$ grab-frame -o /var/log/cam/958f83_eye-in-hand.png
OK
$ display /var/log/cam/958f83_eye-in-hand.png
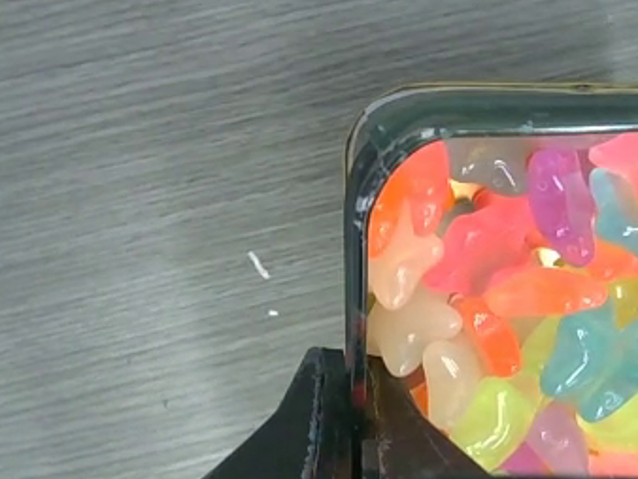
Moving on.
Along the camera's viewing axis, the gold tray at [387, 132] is 135 mm out.
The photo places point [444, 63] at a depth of 245 mm.
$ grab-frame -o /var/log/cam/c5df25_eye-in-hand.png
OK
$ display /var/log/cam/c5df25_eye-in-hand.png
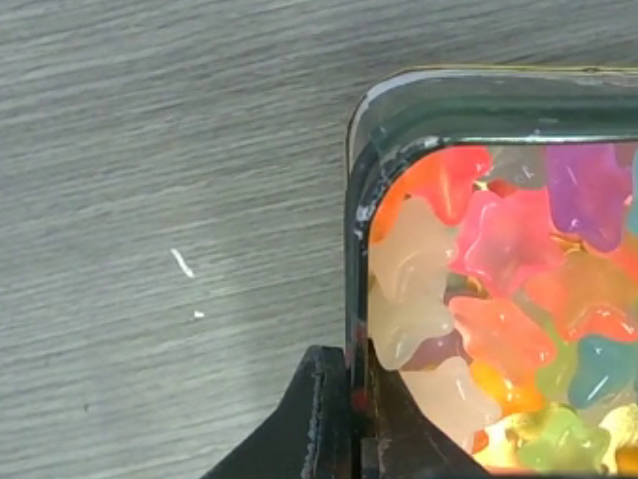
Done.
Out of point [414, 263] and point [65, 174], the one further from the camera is point [65, 174].
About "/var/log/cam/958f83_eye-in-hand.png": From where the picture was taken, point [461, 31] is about 244 mm away.
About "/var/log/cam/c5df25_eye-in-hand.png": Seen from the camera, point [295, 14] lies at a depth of 227 mm.
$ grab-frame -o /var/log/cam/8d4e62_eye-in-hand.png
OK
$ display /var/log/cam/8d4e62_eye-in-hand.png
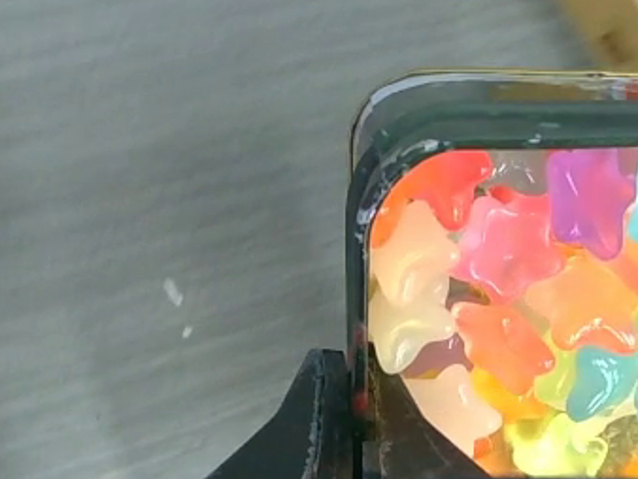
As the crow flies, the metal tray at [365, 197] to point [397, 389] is 31 mm.
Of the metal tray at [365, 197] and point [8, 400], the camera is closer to the metal tray at [365, 197].
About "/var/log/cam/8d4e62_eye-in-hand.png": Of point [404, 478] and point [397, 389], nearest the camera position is point [404, 478].
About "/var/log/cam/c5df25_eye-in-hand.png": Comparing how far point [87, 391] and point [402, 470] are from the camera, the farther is point [87, 391].
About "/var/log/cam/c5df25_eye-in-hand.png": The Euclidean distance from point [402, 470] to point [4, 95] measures 192 mm.
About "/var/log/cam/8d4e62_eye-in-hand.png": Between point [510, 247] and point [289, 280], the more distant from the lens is point [289, 280].
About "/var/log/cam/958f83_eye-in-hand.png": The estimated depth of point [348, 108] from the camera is 246 mm.
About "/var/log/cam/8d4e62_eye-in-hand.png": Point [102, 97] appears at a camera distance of 317 mm.
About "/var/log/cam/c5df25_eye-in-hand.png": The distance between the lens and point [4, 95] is 230 mm.
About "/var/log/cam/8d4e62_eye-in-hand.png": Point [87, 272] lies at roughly 312 mm from the camera.
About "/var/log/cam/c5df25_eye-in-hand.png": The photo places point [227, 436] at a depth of 252 mm.
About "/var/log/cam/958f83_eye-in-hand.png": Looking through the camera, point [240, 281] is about 255 mm away.
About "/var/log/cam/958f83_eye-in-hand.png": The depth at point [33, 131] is 240 mm.
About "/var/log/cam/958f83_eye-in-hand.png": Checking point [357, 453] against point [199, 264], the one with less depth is point [357, 453].
